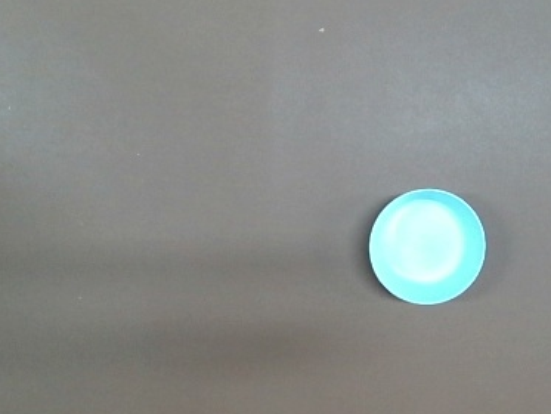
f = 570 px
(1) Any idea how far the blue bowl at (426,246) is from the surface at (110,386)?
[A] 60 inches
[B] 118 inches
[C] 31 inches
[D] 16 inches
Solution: D
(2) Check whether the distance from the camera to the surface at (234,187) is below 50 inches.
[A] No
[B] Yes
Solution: B
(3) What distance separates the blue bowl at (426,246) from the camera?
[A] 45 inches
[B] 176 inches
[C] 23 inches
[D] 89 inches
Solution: C
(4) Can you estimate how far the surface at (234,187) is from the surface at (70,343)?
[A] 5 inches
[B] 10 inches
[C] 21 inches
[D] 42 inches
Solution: B
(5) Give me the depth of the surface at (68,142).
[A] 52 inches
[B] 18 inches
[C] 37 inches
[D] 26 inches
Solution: D
